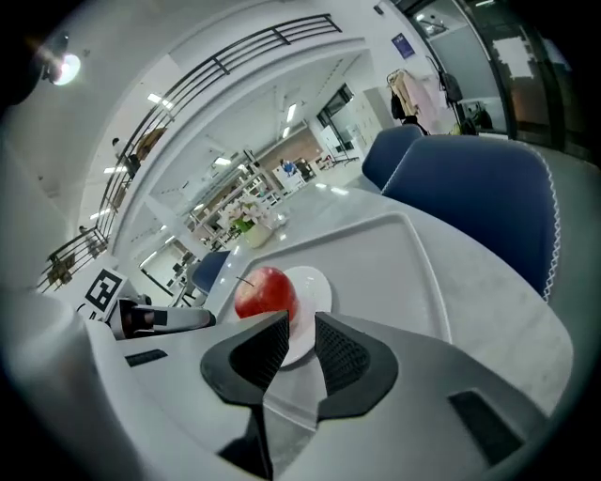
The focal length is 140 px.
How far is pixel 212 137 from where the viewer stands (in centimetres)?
249.3

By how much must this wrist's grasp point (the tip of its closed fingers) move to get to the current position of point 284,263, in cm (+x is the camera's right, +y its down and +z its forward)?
(-3.0, -1.4, 20.3)

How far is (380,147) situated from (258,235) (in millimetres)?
696

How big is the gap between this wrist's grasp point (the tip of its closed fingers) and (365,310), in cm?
8.4

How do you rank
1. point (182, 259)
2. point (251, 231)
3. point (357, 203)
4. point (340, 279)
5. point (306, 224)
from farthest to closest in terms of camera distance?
point (182, 259) > point (251, 231) > point (306, 224) > point (357, 203) > point (340, 279)

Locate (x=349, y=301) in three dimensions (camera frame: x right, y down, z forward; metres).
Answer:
(0.058, 0.065, 0.157)

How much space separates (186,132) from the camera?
1624 millimetres

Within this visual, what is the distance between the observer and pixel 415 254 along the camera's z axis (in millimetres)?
140

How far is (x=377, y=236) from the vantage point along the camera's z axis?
199mm

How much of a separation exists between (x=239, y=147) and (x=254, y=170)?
2964 mm

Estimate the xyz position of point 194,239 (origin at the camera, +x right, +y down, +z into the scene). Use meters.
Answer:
(-2.231, -0.140, 2.587)

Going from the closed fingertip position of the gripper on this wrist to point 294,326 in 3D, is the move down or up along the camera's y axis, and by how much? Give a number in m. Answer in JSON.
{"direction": "down", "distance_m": 0.049}

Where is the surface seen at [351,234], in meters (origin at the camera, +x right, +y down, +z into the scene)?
(0.088, -0.020, 0.238)

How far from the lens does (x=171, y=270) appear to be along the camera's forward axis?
5.516 meters

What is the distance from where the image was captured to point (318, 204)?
50.3 cm

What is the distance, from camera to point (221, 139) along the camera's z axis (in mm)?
2850

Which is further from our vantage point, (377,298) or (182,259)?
(182,259)

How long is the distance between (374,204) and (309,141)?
21.463 ft

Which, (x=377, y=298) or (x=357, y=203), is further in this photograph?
(x=357, y=203)

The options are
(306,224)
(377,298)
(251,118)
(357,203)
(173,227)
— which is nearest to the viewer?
(377,298)

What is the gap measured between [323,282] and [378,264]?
7.5cm

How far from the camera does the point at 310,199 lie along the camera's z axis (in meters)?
0.609

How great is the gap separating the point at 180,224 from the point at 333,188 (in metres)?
3.215

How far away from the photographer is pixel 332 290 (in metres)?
0.183

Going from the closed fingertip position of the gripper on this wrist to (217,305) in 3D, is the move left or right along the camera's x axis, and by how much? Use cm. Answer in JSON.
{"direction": "left", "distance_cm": 25.9}

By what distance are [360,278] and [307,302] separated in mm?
75
